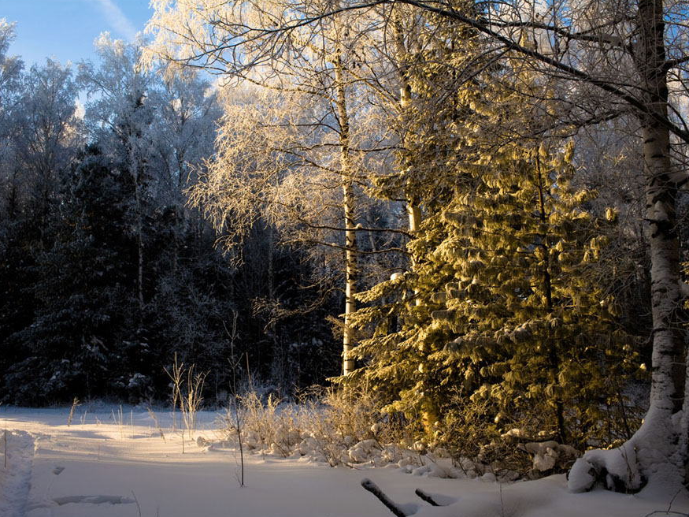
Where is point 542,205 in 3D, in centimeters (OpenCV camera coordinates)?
(208, -56, 522)

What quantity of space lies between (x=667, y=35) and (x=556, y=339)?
2.95 m

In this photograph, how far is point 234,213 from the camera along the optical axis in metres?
9.85

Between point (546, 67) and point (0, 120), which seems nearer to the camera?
point (546, 67)

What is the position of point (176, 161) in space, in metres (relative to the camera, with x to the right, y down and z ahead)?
(-7.18, -4.16, 21.12)

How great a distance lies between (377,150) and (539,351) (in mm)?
3969

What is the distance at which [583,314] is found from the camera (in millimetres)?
4856

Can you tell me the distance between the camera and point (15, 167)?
60.4 feet

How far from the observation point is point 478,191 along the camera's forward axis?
5.52 meters

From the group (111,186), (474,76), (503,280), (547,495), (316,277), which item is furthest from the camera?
(111,186)

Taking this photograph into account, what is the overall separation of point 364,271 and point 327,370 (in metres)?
10.4

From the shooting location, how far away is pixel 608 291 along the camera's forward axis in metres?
4.47

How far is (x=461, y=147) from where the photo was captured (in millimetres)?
5083

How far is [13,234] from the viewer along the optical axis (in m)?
17.3

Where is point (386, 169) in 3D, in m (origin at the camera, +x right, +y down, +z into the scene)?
(0.65, -1.38, 7.73)

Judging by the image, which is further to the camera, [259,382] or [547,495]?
[259,382]

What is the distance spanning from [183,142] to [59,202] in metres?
5.41

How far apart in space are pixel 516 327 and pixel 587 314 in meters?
0.90

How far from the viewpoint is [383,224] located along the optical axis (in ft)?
66.9

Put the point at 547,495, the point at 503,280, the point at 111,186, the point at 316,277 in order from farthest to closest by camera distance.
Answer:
the point at 111,186 → the point at 316,277 → the point at 503,280 → the point at 547,495

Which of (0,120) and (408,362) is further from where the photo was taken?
(0,120)

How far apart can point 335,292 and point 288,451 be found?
1460 cm

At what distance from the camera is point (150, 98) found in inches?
828
